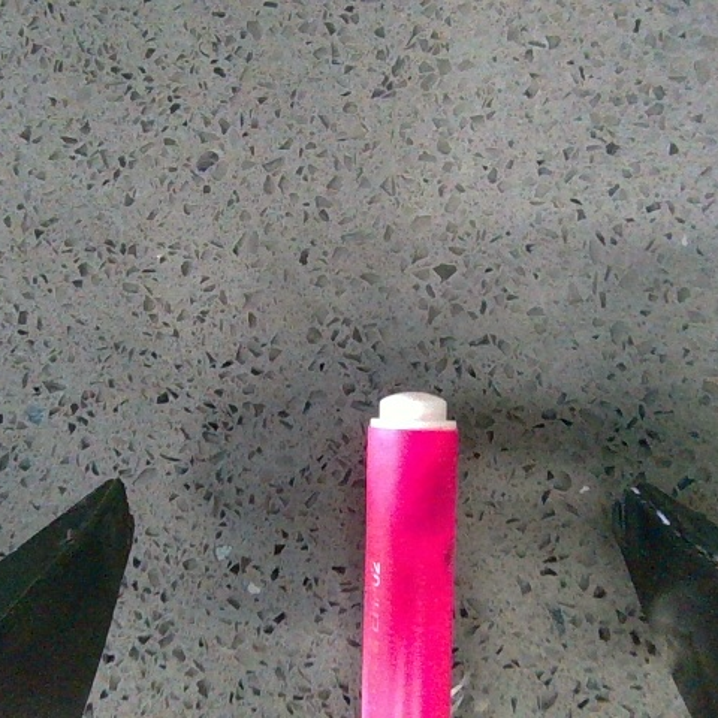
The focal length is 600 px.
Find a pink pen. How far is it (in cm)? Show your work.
Pixel: (412, 600)
Edges: (365, 554), (454, 556)
Apparent size = √((454 - 365)² + (556 - 554)²) = 89 px
Real size ≈ 1.5 cm
Distance = focal length · real size / apparent size = 600 · 1.5 / 89 = 10.1 cm
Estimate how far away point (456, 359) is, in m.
0.110
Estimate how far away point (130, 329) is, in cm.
11.8
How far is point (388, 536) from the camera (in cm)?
9.7
